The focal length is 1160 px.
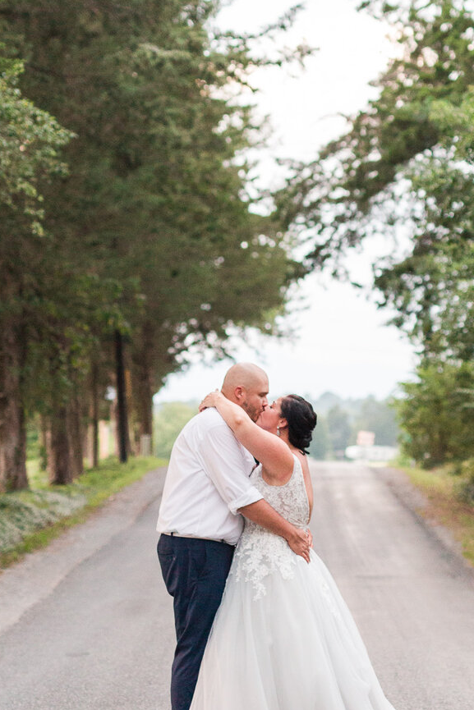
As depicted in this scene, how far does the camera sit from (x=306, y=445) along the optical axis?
660 cm

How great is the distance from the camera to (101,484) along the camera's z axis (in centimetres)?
2870

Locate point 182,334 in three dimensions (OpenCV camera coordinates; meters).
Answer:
(-2.10, -0.80, 45.33)

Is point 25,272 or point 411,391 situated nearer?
point 25,272

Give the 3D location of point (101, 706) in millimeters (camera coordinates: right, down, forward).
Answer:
(-928, 2416, 8220)

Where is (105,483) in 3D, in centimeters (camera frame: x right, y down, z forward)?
(-322, 315, 2900)

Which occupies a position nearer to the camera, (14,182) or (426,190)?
(14,182)

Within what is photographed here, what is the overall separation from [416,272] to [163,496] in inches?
752

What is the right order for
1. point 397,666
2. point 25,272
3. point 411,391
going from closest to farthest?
1. point 397,666
2. point 25,272
3. point 411,391

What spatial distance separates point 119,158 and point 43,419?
14.2 meters

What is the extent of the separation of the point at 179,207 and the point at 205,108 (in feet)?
11.0

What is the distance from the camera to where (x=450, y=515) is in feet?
75.8

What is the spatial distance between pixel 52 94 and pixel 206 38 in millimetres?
2712

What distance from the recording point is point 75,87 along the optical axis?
18.8m

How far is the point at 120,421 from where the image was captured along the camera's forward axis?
3748cm

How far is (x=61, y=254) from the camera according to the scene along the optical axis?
2114 cm

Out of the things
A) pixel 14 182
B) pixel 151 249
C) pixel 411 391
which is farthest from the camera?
pixel 411 391

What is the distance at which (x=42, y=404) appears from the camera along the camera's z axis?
1000 inches

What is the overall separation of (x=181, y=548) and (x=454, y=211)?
15018mm

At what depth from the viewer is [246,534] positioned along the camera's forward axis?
21.3 feet

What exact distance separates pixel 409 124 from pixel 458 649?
15315 mm

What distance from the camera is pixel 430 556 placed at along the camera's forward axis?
17364mm

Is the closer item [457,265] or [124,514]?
[457,265]
